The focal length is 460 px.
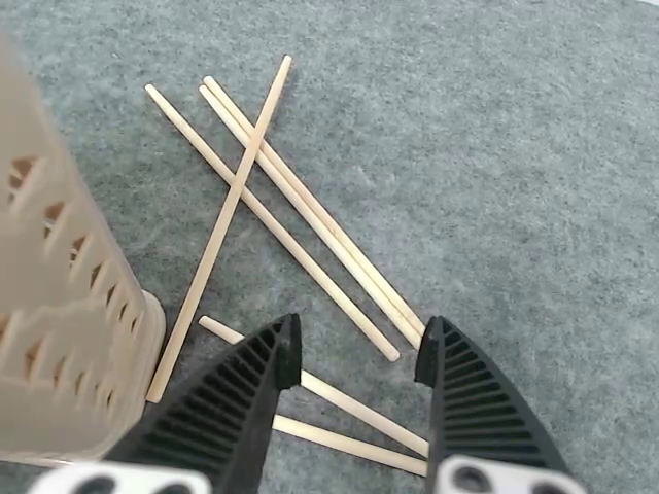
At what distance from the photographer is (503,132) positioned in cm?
28.9

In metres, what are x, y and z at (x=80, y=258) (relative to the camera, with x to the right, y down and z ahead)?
(-0.067, 0.003, 0.122)

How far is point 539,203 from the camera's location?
0.874 ft

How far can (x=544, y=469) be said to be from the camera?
0.259 feet

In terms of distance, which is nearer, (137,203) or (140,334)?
(140,334)

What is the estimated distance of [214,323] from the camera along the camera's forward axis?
0.674 ft

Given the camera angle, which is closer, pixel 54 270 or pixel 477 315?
pixel 54 270

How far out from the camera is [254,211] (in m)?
0.24

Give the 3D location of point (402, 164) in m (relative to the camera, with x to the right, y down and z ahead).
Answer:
(0.037, -0.048, 0.269)

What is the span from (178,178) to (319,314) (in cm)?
10.5

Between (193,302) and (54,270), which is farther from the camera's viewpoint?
(193,302)

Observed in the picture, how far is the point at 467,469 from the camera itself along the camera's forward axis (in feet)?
0.25

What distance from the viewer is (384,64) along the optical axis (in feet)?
1.00

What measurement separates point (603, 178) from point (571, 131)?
3.8 cm

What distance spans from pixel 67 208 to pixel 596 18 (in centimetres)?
39.5

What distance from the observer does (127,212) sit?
0.764 ft

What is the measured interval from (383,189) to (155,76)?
0.15 metres

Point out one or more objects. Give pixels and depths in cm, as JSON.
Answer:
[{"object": "chopsticks", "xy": [296, 199], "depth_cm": 24.2}]
